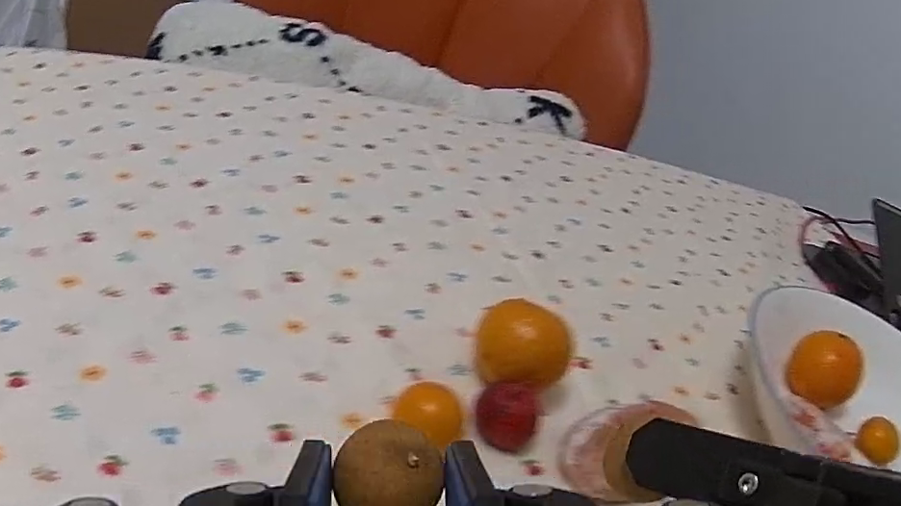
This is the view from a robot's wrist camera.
Query: If the camera image were flipped horizontally, on which side of the small orange fruit seen at column 824, row 368 would the brown fruit seen at column 386, row 464 appear, right or left?
Result: right
Query: If the brown fruit seen at column 386, row 464 drifted to the right in the image and the small orange fruit seen at column 824, row 368 didn't move, would the two get closer horizontally?
Result: yes
Query: If a second camera were placed far out along the first camera's view direction, facing back at it, which object would it see as more distant, the small orange fruit seen at column 824, row 368 or the brown fruit seen at column 386, row 464?
Result: the brown fruit
